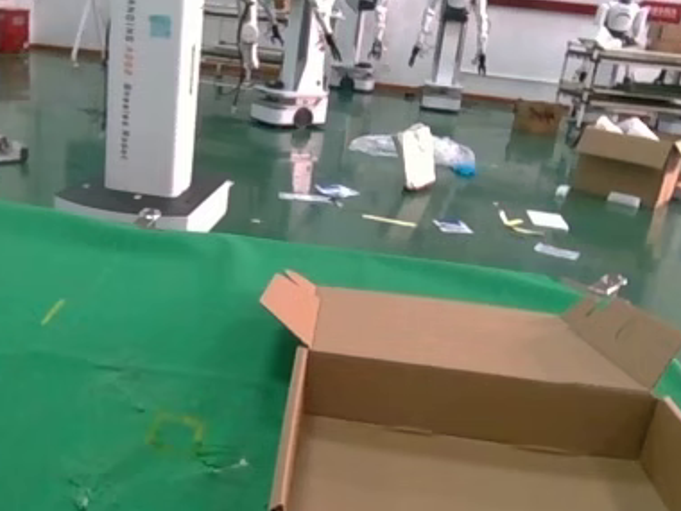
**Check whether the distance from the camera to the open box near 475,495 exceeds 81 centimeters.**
No.

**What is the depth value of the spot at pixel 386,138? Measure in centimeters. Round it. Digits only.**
528

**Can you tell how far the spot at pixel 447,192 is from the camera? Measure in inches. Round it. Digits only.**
163

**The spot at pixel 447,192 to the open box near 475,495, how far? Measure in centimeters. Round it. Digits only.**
377

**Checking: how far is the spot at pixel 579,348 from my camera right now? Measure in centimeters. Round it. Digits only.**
56

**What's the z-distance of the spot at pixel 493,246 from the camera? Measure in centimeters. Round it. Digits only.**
336

